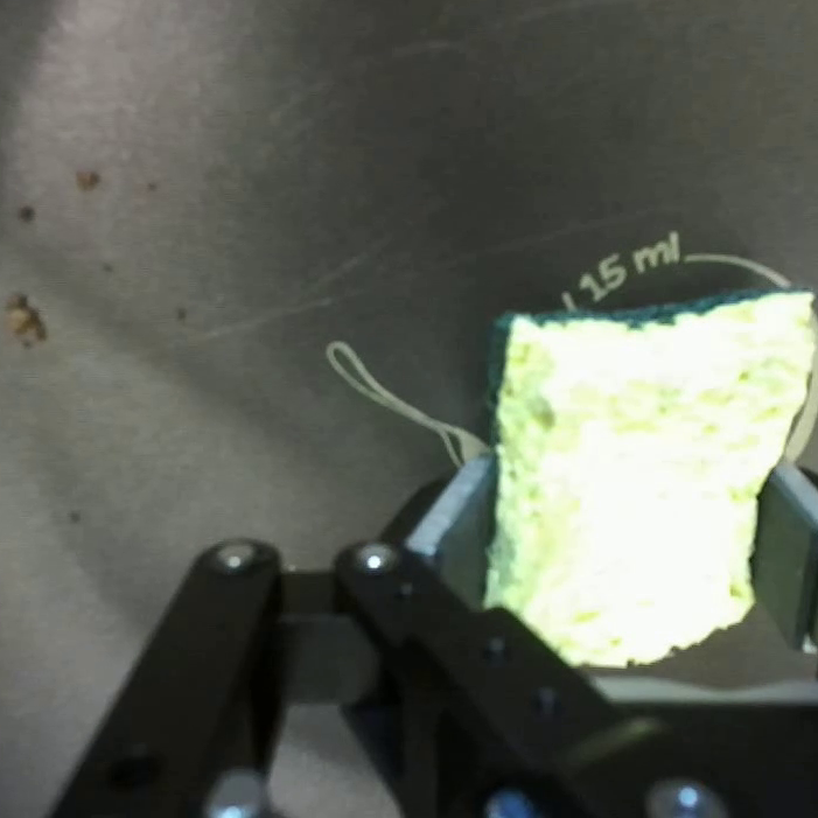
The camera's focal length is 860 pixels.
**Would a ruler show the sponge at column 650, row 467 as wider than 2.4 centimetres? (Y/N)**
Y

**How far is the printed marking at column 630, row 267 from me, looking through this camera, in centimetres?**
14.7 centimetres

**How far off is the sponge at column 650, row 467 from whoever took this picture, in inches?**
5.5 inches

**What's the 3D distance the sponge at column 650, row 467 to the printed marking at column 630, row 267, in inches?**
1.4 inches

